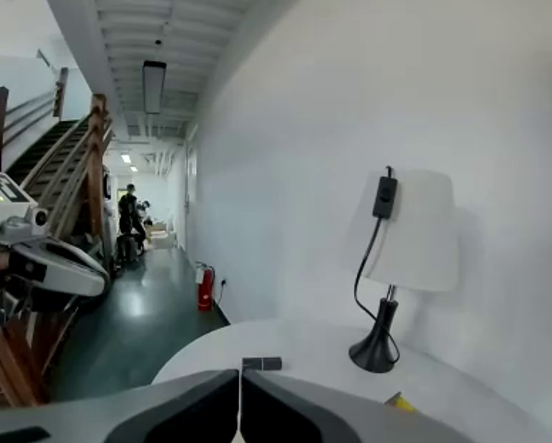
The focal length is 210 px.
1. Looking at this photo, what's the depth of the stick at pixel (261, 363)? Report lengths in metres.
0.33 m
2. Next: depth of the surface at (151, 137) minus depth of the surface at (280, 138). Report lengths in metres.
2.80 m
3. Distance from camera: which is greater, the surface at (60, 365) or the surface at (219, 76)?
the surface at (219, 76)
4. Tell me the distance between the camera and the surface at (172, 294). Report lengths in metres.
2.16 m
5. Is it the case that the surface at (266, 67) is closer to the camera than the surface at (76, 108)? (Y/N)
Y
6. What is the distance between the stick at pixel (261, 363) and the surface at (60, 365), measured point to point? Report lengths in metres.
1.58 m
7. Measure the surface at (76, 108) to the surface at (266, 67), straight line. Report lengths in metres.
3.03 m
